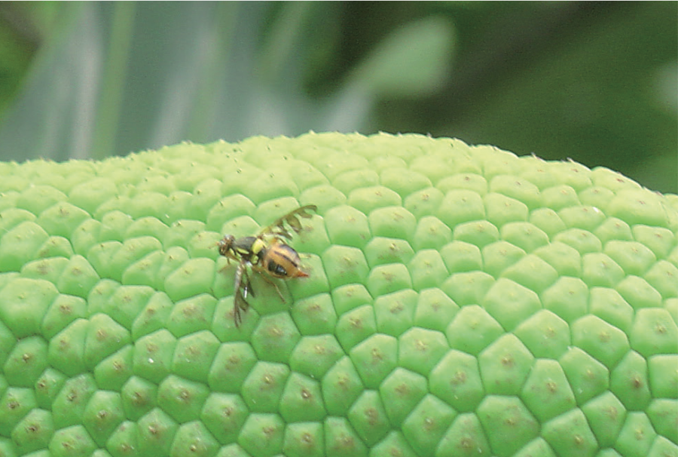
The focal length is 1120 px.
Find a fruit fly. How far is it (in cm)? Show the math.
Location: (264, 256)
Edge pixels: (233, 320), (309, 204)
Size in pixels = √((309 − 233)² + (320 − 204)²) = 139 px
True size ≈ 1.1 cm
Depth = focal length × true size / size in pixels = 1120 × 1.1 / 139 = 8.9 cm
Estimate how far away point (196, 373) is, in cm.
8.7
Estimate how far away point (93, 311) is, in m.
0.090
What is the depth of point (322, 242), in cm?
9.1
